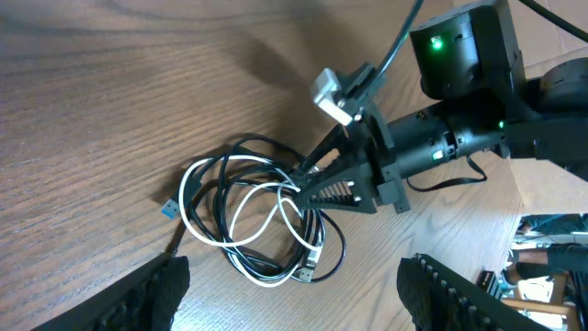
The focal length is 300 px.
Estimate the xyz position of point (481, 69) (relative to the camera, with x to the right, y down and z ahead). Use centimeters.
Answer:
(14.7, -7.6, 23.4)

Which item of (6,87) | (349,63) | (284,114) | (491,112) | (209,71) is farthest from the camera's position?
(349,63)

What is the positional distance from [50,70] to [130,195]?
0.363ft

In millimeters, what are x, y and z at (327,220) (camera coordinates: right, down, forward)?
(39, 67, 372)

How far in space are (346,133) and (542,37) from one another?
675 mm

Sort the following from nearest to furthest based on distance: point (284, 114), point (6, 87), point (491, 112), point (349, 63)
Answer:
point (6, 87)
point (491, 112)
point (284, 114)
point (349, 63)

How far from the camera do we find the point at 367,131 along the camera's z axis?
0.277 meters

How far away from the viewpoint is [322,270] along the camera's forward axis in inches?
14.03

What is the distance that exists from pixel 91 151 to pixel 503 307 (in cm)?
26.9

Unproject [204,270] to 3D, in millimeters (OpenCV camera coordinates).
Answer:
(-84, 96, 272)

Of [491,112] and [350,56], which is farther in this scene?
[350,56]

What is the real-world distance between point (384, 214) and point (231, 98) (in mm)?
280

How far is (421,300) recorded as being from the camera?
3.41 inches

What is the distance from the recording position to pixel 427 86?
0.261 meters

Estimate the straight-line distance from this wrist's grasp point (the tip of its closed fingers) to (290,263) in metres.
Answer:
0.237

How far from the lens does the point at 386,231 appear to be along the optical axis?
0.444 metres

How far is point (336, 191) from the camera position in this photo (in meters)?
0.298

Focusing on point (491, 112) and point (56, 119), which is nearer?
point (56, 119)

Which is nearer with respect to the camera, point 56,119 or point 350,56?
point 56,119

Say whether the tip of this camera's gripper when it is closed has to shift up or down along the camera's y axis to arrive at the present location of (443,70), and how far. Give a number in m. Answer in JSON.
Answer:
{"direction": "up", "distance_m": 0.112}

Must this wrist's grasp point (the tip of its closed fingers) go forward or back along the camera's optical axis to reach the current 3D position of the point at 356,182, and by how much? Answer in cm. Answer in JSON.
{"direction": "forward", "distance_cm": 17.3}

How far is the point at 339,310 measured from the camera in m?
0.364

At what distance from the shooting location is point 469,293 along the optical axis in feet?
0.222

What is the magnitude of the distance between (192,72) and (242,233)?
16.8 centimetres

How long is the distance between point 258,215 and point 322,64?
8.99 inches

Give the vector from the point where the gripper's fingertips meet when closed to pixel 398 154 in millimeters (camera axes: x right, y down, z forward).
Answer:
(93, -44, 173)

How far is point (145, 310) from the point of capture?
7.6cm
